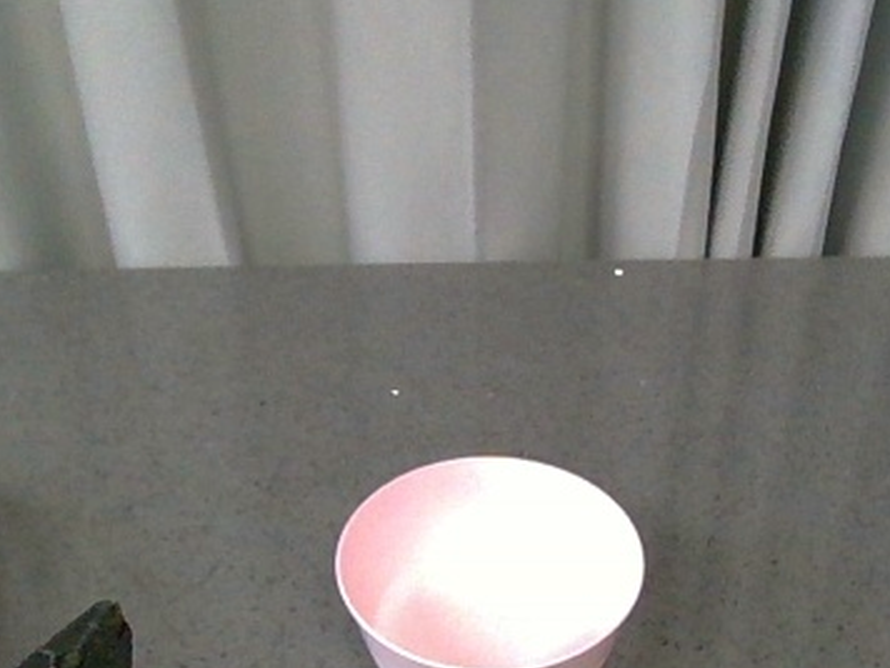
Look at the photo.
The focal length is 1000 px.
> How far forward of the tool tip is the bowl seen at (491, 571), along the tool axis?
Approx. 27.8 cm.
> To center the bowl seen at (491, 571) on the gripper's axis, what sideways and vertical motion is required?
Right 0.5 cm; down 22.1 cm.
